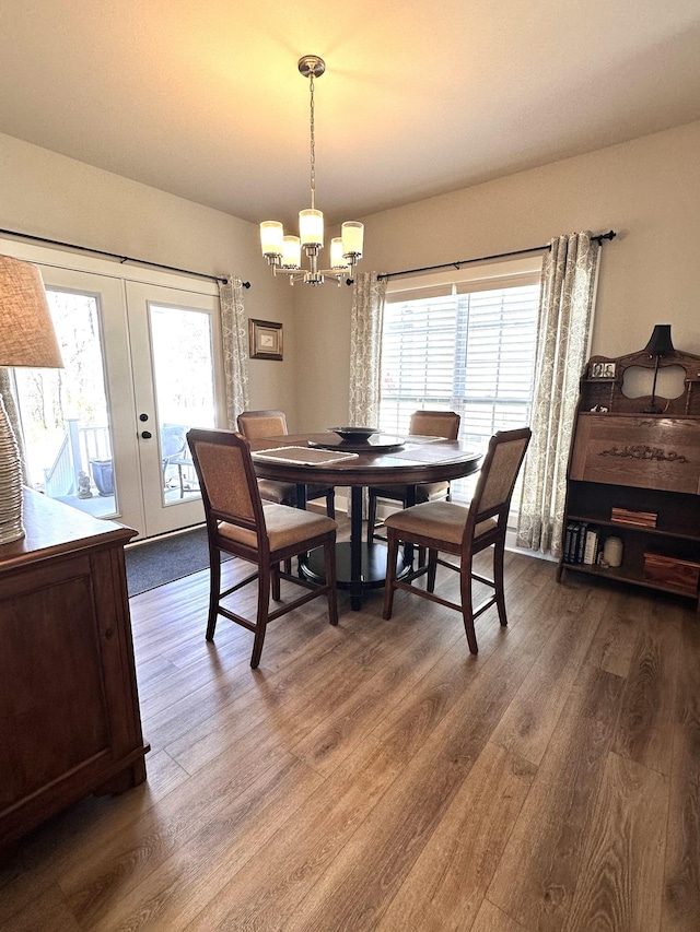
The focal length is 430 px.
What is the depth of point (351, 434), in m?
2.557
